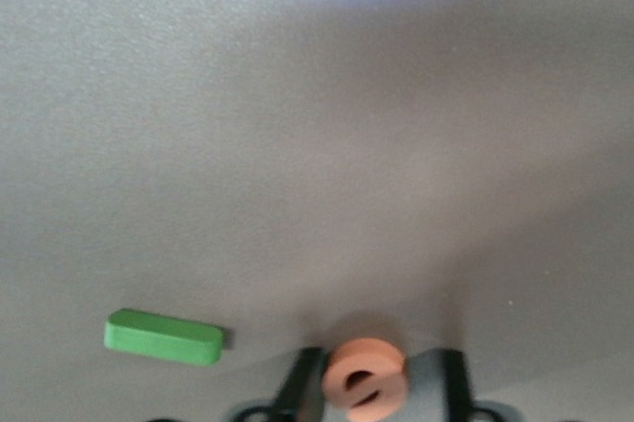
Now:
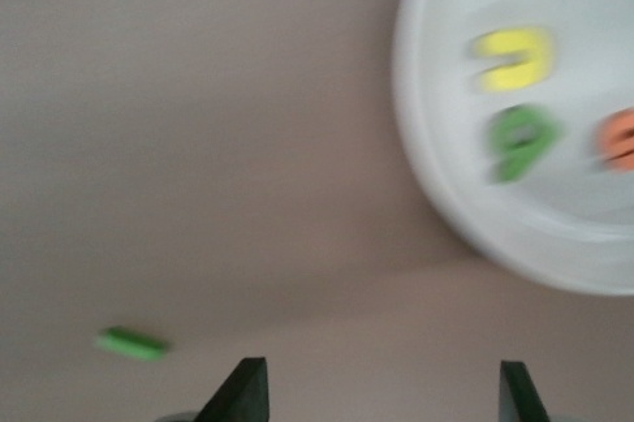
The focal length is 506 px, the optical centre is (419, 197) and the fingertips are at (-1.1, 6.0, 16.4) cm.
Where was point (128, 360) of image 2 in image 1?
[175, 365]
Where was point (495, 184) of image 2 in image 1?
out of view
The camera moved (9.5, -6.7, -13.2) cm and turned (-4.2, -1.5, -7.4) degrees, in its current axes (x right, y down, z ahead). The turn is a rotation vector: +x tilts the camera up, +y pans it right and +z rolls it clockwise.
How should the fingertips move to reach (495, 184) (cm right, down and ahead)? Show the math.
Match in image 1: out of view, so can't triangulate
Depth by eye ~ 22.7 cm
Right of the camera = (x - centre x) * depth / focal length = (495 - 419) * 22.7 / 506 = 3.4 cm
Down from the camera = (y - centre y) * depth / focal length = (184 - 197) * 22.7 / 506 = -0.6 cm
Offset = (right, down, depth) - fingertips = (3.4, -0.6, 22.7) - (-1.1, 6.0, 16.4) = (4.5, -6.6, 6.3) cm
Between the fingers? no
